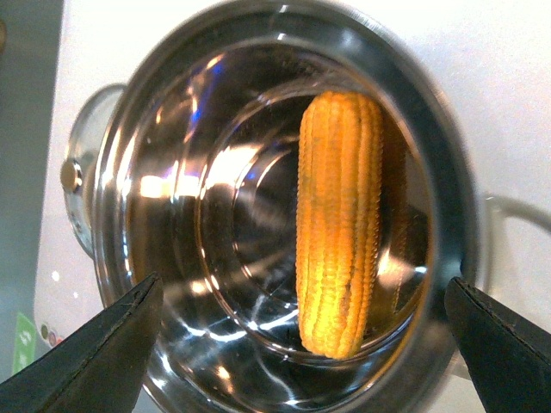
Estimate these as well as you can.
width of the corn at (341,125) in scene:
5 cm
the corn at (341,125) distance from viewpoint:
19 cm
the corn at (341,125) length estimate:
16 cm
